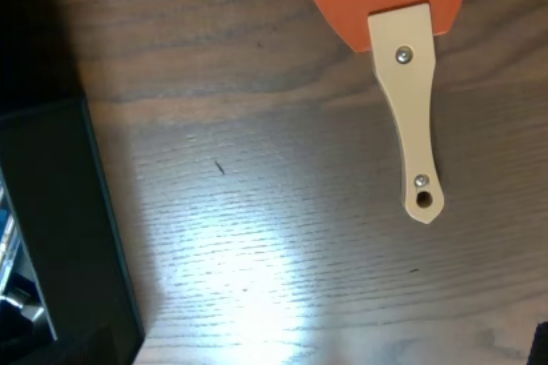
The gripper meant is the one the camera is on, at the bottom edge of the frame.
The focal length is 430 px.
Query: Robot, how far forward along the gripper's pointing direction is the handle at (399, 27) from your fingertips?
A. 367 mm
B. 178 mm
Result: B
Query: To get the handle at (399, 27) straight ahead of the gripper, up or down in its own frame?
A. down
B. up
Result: B
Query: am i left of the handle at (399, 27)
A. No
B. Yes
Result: B
